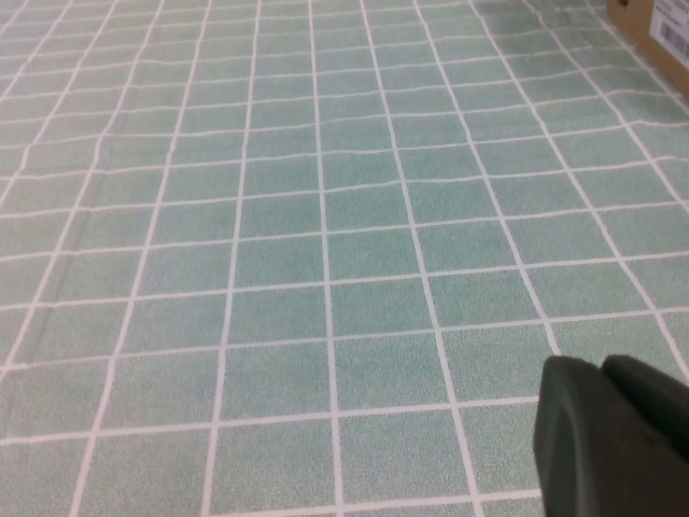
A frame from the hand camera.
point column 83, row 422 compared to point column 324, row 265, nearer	Point column 83, row 422
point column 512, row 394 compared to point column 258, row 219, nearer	Point column 512, row 394
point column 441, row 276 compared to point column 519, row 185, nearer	Point column 441, row 276
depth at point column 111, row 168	43.3 cm
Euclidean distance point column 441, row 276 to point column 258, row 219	11.6 cm
